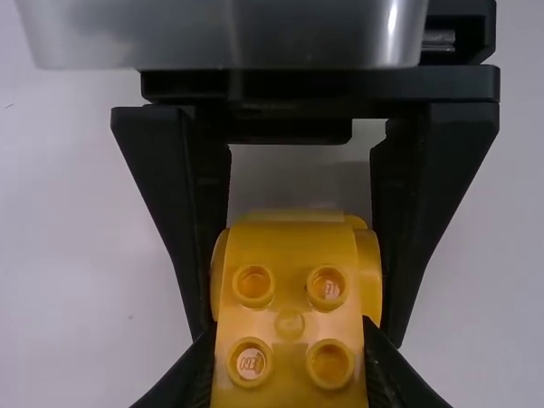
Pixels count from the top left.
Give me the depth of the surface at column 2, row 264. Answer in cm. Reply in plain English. The z-distance from the camera to the surface at column 2, row 264 is 15.6 cm.
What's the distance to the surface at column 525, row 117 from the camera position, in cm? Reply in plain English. The surface at column 525, row 117 sits 16.4 cm from the camera.
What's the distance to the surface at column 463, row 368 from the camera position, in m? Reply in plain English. The camera is separated from the surface at column 463, row 368 by 0.117 m.
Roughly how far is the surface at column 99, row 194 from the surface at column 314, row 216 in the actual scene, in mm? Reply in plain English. Measured point to point, the surface at column 99, row 194 and the surface at column 314, row 216 are 117 mm apart.
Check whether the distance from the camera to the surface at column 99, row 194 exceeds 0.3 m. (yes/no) No.
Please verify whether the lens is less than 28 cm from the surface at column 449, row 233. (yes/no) Yes.
